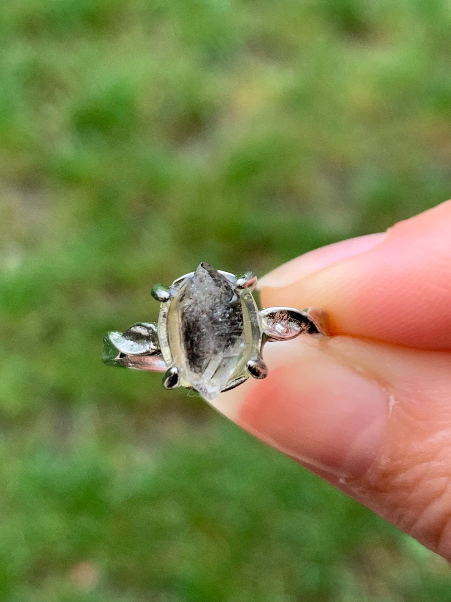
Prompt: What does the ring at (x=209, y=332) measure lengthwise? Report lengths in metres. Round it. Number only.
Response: 0.02

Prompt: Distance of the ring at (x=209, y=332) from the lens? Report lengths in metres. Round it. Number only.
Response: 0.07

